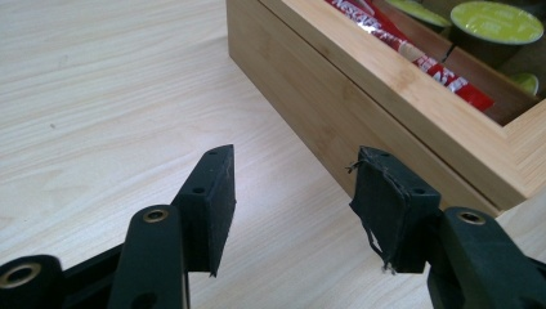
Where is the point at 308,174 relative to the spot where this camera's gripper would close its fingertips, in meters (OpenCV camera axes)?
(0.015, 0.006, 0.082)

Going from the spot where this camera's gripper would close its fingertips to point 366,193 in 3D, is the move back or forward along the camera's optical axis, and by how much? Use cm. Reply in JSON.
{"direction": "back", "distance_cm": 2.2}

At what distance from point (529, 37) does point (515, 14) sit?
2.6cm

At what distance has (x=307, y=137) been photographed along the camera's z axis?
0.20 meters

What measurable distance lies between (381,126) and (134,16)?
293mm

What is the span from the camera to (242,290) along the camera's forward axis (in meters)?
0.15

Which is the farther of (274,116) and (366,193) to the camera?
(274,116)

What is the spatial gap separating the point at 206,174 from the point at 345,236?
11.8 cm

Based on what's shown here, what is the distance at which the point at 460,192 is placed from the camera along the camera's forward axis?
115 millimetres

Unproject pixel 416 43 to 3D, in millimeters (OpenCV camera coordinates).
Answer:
(94, -73, 183)

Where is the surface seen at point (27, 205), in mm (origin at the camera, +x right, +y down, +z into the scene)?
(-149, 31, 169)

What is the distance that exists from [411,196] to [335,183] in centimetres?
12.3

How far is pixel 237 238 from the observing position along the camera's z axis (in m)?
0.17

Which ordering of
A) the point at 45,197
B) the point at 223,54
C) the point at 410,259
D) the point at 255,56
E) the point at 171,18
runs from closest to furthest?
the point at 410,259
the point at 45,197
the point at 255,56
the point at 223,54
the point at 171,18

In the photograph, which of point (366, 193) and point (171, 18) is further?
point (171, 18)

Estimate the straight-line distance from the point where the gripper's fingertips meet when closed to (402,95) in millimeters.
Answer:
58

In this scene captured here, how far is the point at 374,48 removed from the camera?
0.14 meters

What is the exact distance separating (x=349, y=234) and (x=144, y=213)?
0.13 metres

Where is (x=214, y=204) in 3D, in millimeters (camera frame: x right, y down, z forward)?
(-16, 13, 76)

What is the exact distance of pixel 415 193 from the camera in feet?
0.23

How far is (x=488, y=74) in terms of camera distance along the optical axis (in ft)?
0.52

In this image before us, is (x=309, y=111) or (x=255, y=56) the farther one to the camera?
(x=255, y=56)

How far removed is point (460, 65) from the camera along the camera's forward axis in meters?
0.17

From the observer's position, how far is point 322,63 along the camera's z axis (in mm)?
157

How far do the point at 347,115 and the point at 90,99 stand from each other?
201 millimetres

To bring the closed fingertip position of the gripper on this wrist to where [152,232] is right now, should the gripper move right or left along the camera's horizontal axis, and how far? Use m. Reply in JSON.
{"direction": "left", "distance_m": 0.037}

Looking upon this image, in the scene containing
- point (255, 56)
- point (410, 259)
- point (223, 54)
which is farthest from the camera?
point (223, 54)
